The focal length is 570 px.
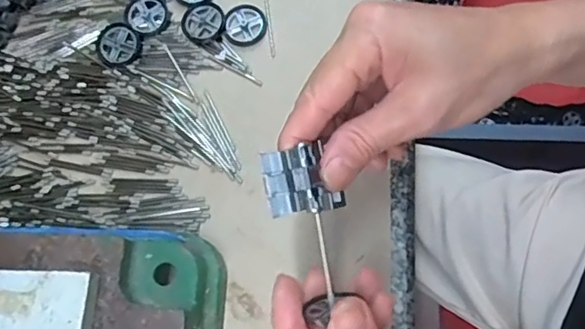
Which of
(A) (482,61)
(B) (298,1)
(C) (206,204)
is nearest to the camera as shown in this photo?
(A) (482,61)

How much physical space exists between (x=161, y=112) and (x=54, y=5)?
0.377 ft

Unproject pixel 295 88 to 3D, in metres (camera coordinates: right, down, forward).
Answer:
(0.002, -0.046, 0.349)

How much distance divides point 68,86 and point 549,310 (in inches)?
15.55

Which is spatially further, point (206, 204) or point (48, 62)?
point (48, 62)

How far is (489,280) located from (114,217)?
338mm

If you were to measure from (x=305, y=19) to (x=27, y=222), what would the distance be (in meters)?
0.204

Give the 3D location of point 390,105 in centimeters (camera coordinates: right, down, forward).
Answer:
(4.2, -2.6, 24.5)

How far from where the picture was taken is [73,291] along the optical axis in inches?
10.65

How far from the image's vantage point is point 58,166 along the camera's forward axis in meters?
0.350

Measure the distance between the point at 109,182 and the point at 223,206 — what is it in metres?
0.070

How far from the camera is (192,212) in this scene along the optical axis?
33.0 centimetres

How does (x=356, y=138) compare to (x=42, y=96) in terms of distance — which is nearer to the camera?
(x=356, y=138)

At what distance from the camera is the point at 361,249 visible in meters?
0.310

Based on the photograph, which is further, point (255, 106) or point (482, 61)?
point (255, 106)

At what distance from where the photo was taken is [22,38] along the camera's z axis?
381 millimetres

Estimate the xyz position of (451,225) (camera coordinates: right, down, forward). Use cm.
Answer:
(14.9, 5.7, 52.6)

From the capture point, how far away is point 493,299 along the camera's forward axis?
1.660 feet

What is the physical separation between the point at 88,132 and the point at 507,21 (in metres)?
0.246

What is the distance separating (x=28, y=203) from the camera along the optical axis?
340 mm

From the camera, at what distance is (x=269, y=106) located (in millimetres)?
348

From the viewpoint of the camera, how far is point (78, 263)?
28.7cm

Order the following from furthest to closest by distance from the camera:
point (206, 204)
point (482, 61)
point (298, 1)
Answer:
point (298, 1) > point (206, 204) > point (482, 61)
